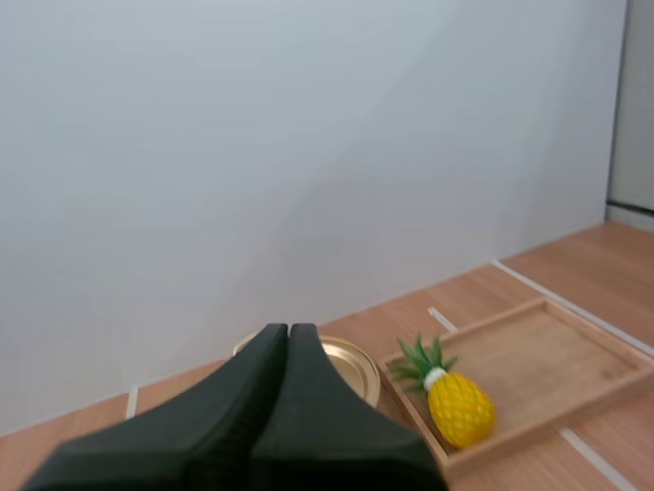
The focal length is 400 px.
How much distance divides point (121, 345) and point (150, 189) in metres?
0.224

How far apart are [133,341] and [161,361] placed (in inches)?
2.05

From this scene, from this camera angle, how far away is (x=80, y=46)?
0.395 m

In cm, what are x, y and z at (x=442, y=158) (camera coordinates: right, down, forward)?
(16.2, -12.9, 59.3)

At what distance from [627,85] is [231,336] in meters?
0.758

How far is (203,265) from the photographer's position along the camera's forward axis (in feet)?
1.752

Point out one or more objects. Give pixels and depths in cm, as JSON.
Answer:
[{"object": "pot", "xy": [355, 366], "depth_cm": 43.3}, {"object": "pineapple", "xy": [460, 407], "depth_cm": 36.4}]

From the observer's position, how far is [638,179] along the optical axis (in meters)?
0.692

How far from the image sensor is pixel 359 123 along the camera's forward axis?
0.529m

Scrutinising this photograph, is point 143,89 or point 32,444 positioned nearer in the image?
point 143,89

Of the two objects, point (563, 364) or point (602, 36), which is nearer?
point (563, 364)

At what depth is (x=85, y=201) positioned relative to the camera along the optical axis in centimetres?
45.5

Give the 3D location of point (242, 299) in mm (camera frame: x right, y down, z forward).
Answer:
(-132, 79, 572)

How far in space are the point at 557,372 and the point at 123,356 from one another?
0.554 meters

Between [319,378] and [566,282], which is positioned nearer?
[319,378]

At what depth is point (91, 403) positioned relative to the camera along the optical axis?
1.818 ft

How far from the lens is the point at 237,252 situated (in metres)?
0.543

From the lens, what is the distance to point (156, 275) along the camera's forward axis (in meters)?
0.518
